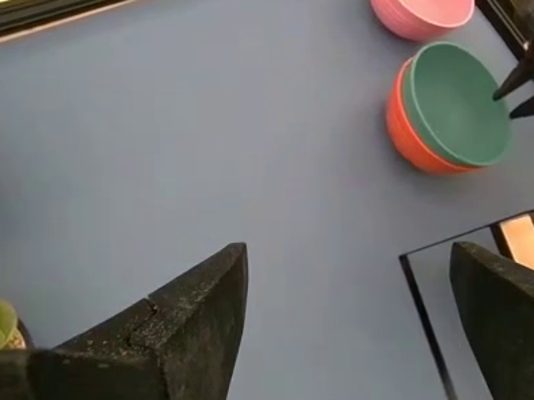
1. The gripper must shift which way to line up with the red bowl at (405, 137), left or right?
Right.
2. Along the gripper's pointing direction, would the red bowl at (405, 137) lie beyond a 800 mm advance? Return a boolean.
False
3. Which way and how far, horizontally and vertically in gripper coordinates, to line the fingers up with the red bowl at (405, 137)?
96 mm right; 63 mm down.
